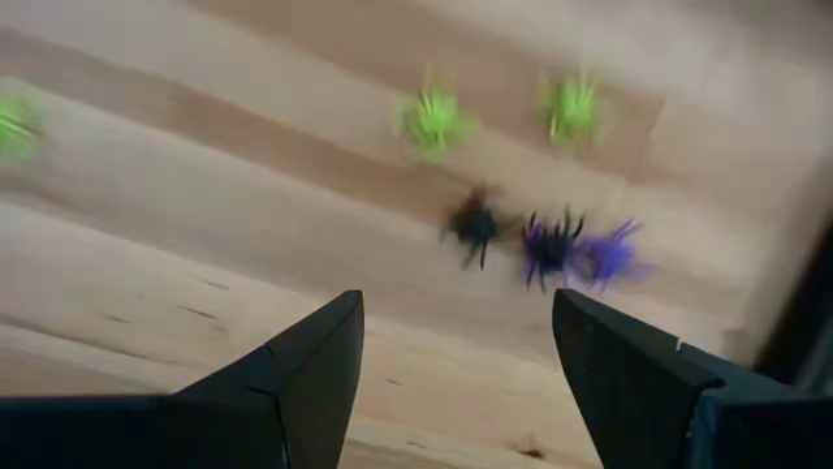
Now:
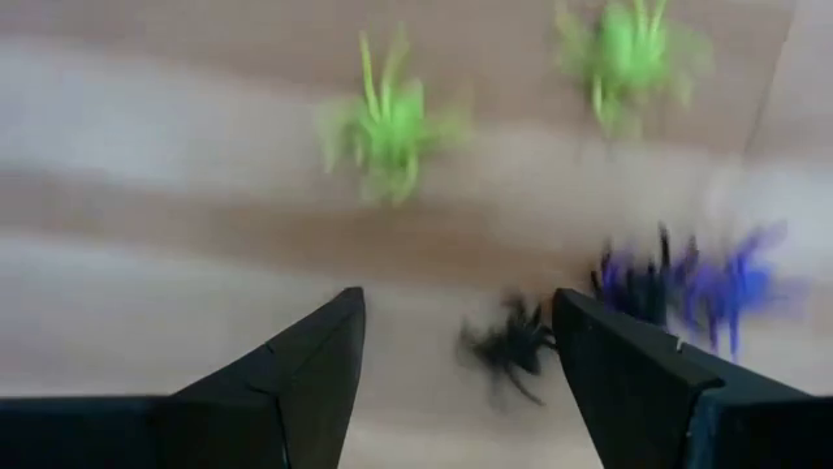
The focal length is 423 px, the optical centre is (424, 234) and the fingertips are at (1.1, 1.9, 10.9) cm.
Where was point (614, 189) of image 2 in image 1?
[552, 183]
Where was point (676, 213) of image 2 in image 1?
[586, 204]
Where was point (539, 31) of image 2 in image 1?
[527, 84]
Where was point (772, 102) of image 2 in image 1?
[648, 154]
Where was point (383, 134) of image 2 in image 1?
[428, 123]
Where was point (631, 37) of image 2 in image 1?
[576, 97]
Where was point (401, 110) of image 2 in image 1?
[443, 110]
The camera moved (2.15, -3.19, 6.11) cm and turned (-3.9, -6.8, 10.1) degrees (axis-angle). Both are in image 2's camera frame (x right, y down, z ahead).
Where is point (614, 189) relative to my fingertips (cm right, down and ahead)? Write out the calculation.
In image 1: (552, 183)
Lens distortion: small
Without the rotation = (552, 183) rotated by (3.9, 6.8, -10.1) degrees = (597, 123)
Disparity in y = 123 − 189 = -66 px
Pixels from centre = 123 − 234 = -111 px
Depth = (focal length × move down − pixels from centre × move ahead) ÷ disparity = (423 × (-3.19) − (-111) × 6.11) ÷ (-66) = (-1349.37 − (-678.21)) ÷ (-66) = -671.16 ÷ (-66) = 10.2 cm
Right of the camera = (x − centre x) × depth ÷ focal length = (614 − 424) × 10.2 ÷ 423 = 4.6 cm
Down from the camera = (y − centre y) × depth ÷ focal length = (189 − 234) × 10.2 ÷ 423 = -1.1 cm
Offset = (right, down, depth) − fingertips = (4.6, -1.1, 10.2) − (1.1, 1.9, 10.9) = (3.5, -3.0, -0.7) cm
Between the fingers? no
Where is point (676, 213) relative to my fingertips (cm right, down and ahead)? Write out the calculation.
In image 1: (586, 204)
Lens distortion: small
Without the rotation = (586, 204) rotated by (3.9, 6.8, -10.1) degrees = (637, 138)
Disparity in y = 138 − 213 = -75 px
Pixels from centre = 138 − 234 = -96 px
Depth = (focal length × move down − pixels from centre × move ahead) ÷ disparity = (423 × (-3.19) − (-96) × 6.11) ÷ (-75) = (-1349.37 − (-586.56)) ÷ (-75) = -762.81 ÷ (-75) = 10.2 cm
Right of the camera = (x − centre x) × depth ÷ focal length = (676 − 424) × 10.2 ÷ 423 = 6.1 cm
Down from the camera = (y − centre y) × depth ÷ focal length = (213 − 234) × 10.2 ÷ 423 = -0.5 cm
Offset = (right, down, depth) − fingertips = (6.1, -0.5, 10.2) − (1.1, 1.9, 10.9) = (5.0, -2.4, -0.7) cm
Between the fingers? no
